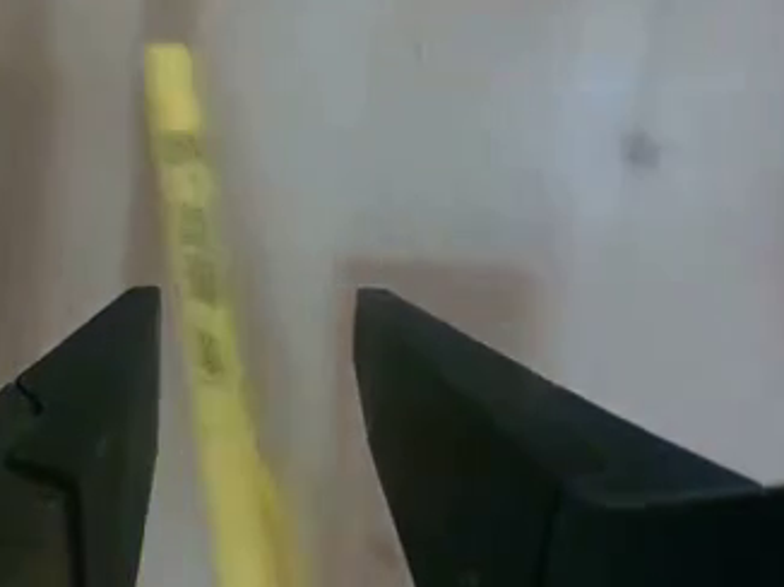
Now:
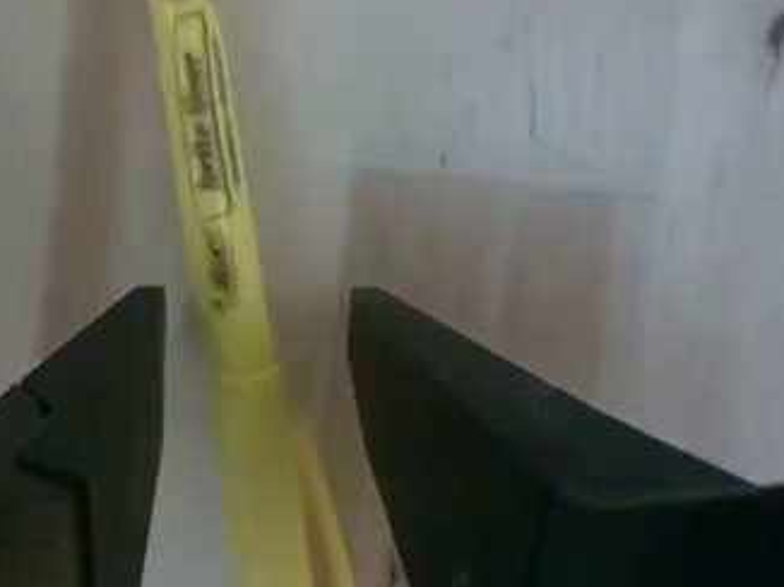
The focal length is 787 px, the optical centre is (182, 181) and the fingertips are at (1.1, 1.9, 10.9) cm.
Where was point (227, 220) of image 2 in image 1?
[212, 321]
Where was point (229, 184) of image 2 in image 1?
[212, 296]
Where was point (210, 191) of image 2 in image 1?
[198, 300]
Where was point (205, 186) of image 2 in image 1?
[194, 296]
